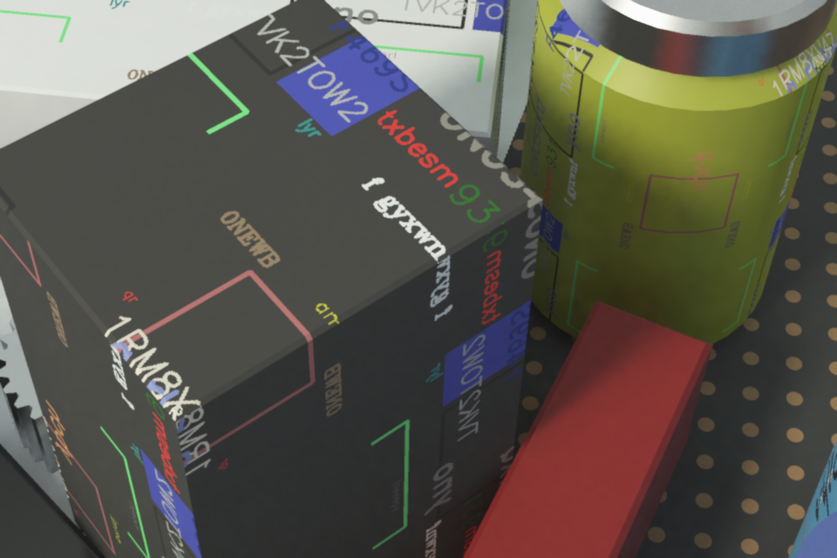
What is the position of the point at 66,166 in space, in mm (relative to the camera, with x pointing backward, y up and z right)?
(-270, 19, -60)

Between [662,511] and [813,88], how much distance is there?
0.104m

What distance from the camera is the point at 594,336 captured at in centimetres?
34.9

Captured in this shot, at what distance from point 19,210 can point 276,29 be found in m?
0.060

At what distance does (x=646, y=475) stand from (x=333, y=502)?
0.072 m

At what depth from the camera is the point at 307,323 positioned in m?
0.250

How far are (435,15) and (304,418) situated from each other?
0.135 m

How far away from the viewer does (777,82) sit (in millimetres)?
326

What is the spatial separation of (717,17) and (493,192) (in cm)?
7.3

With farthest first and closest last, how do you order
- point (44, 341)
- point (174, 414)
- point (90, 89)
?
point (90, 89), point (44, 341), point (174, 414)

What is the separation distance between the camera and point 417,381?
28.2 centimetres

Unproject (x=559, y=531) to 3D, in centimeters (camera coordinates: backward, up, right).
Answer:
(-31.9, -5.1, 2.8)

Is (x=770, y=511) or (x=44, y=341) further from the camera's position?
(x=770, y=511)

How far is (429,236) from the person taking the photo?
0.262 m

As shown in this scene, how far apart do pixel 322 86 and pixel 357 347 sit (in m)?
0.051

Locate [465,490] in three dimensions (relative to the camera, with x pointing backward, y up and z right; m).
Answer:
(-0.327, -0.043, 0.010)

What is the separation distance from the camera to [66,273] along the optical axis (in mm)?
256

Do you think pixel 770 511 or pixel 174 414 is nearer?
pixel 174 414

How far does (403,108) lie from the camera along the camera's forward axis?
28.0 cm

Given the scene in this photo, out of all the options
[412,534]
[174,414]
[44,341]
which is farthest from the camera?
[412,534]

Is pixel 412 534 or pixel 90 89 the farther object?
pixel 90 89

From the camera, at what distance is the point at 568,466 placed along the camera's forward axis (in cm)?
32.8

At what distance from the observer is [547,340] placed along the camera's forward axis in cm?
40.1
